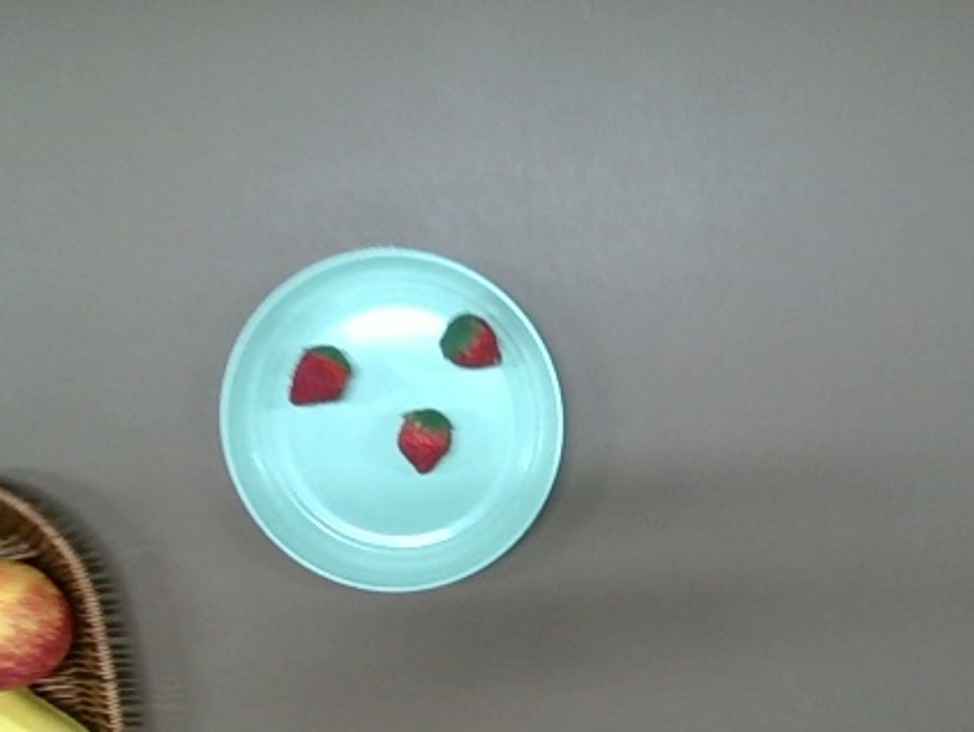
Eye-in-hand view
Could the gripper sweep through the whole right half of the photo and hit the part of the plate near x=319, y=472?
no
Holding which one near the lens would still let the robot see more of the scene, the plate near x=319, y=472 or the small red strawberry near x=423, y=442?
the small red strawberry
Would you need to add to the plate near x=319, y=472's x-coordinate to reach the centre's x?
yes
